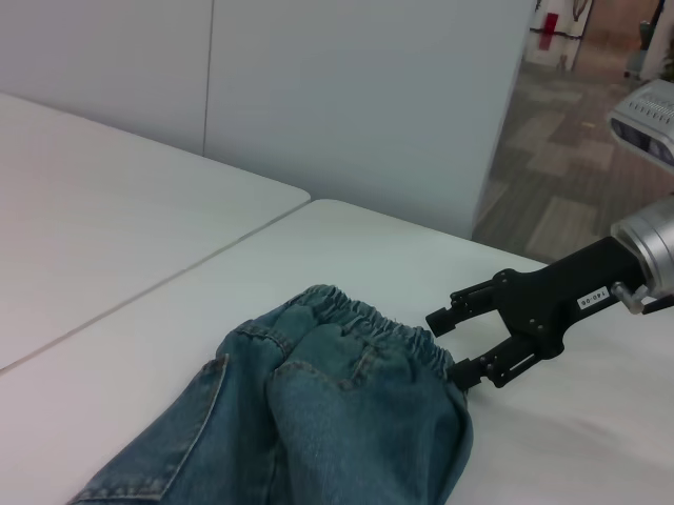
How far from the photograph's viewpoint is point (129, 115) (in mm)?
942

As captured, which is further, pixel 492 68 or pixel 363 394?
pixel 492 68

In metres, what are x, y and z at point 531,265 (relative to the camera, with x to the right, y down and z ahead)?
(0.230, 0.011, 0.737)

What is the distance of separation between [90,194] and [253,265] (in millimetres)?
229

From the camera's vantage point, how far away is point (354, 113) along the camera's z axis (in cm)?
80.3

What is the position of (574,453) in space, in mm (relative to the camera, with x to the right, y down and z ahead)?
(169, 138, 449)

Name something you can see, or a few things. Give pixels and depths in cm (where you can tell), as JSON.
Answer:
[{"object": "white wall panel", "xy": [348, 95], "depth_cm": 79.9}, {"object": "waist", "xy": [369, 326]}]

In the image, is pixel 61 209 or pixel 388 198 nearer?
pixel 61 209

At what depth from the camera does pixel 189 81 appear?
2.888 ft

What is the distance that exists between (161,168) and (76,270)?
0.967 ft

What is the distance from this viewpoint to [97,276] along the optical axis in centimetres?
56.7

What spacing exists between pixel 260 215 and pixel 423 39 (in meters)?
0.275

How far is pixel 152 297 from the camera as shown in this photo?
55.1 centimetres

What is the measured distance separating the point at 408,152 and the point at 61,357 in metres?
0.487

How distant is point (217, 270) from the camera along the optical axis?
61.0 cm

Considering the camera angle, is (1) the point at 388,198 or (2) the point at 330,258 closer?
(2) the point at 330,258

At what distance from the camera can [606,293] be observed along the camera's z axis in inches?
16.67

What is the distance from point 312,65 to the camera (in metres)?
0.802
